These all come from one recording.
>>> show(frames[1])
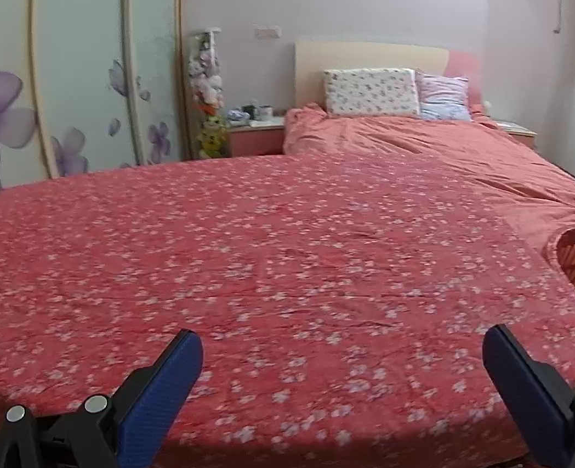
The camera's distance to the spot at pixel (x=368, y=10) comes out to 2.098 meters.
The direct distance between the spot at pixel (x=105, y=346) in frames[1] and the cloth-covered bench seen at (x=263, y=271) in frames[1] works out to 0.175 meters.
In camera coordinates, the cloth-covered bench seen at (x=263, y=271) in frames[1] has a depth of 0.344 meters.
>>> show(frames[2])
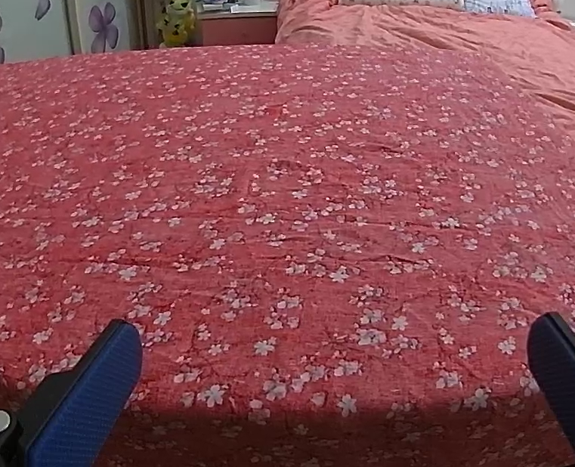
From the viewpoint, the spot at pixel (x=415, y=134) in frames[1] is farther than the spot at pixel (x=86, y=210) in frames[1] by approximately 1.304 meters.
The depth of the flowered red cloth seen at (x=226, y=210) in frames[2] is 0.329 meters.
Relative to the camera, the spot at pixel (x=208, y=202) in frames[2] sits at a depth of 0.337 meters.
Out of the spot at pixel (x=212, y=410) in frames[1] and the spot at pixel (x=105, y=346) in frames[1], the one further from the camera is the spot at pixel (x=105, y=346) in frames[1].
